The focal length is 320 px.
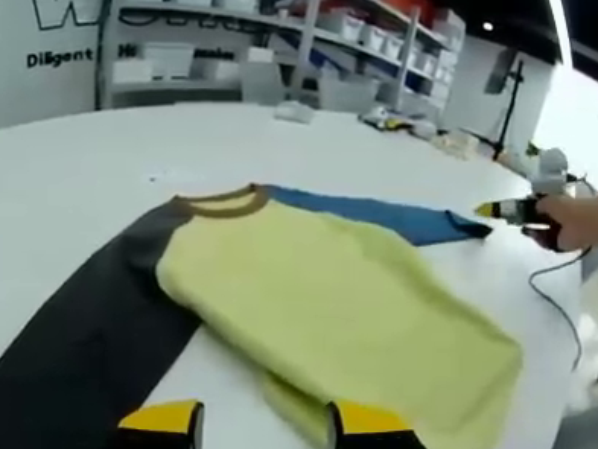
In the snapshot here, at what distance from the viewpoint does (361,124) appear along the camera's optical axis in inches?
52.01

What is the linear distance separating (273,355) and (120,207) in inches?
11.28

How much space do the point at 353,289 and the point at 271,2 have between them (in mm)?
3160

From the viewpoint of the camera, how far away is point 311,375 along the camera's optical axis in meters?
0.19

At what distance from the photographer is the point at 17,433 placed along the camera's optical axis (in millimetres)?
110

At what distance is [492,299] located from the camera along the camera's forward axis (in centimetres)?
37.4

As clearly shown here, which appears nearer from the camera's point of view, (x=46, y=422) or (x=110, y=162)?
(x=46, y=422)

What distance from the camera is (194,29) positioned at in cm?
227.7

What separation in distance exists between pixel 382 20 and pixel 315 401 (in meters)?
4.29

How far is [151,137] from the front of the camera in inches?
24.88

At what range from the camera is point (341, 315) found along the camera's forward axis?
0.28 m

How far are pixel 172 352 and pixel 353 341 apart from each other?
148 millimetres

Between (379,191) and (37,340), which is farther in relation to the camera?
(379,191)

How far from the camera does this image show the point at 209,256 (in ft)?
0.99

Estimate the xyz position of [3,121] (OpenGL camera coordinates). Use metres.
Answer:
(-2.097, 0.849, -1.525)

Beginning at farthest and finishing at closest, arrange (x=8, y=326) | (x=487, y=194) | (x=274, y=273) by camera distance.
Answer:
(x=487, y=194)
(x=274, y=273)
(x=8, y=326)

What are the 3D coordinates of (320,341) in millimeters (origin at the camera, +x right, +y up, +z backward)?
(19, -95, -251)

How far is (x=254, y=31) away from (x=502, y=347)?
10.282 ft

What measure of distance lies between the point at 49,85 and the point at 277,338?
2593mm

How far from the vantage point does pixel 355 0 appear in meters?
2.77

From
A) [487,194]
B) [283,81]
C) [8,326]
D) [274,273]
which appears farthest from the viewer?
[283,81]

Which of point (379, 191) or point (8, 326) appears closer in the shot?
point (8, 326)

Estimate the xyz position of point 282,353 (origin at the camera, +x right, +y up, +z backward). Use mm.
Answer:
(-10, -85, -202)
